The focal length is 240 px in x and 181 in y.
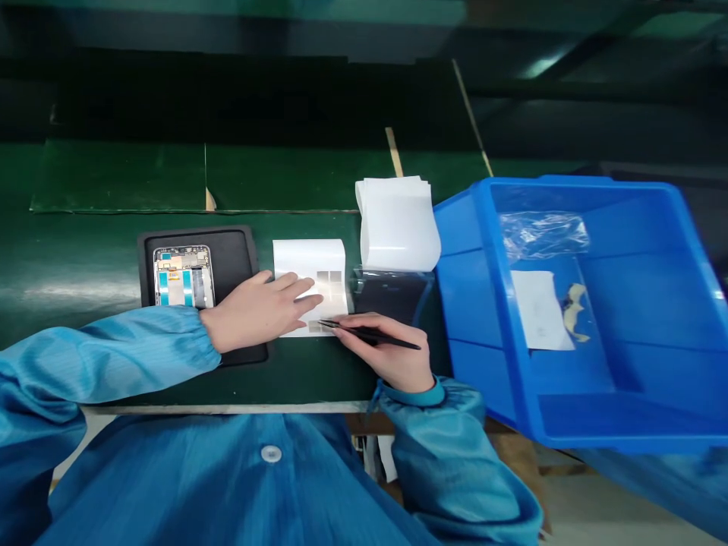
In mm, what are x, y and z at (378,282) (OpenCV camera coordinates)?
(16, 17, 370)

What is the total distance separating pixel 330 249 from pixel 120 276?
11.88 inches

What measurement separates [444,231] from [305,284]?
0.734ft

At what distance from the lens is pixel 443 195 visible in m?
0.45

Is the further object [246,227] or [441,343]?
[441,343]

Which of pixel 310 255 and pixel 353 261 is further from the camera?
pixel 353 261

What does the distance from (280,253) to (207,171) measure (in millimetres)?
201

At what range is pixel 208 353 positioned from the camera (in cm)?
18.6

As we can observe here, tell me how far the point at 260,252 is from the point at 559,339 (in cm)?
43.7

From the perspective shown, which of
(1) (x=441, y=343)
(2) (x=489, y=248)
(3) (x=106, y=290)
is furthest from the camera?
(1) (x=441, y=343)

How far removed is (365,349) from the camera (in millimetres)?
314

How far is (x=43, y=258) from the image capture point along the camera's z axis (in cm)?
17.7

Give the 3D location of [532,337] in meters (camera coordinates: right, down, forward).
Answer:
(0.205, 0.115, 0.474)

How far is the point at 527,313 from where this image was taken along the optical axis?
19.02 inches

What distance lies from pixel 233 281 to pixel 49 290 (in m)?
0.25

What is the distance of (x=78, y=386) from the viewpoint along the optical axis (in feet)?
0.41

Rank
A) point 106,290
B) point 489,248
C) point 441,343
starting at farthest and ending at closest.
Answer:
point 441,343, point 489,248, point 106,290

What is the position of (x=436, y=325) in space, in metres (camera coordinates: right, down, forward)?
(0.093, 0.099, 0.441)

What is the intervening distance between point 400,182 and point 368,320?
27.1 centimetres

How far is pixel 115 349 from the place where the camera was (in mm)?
136

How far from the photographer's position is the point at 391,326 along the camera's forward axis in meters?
0.32

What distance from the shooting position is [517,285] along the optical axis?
487mm

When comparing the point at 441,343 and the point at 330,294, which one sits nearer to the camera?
the point at 330,294
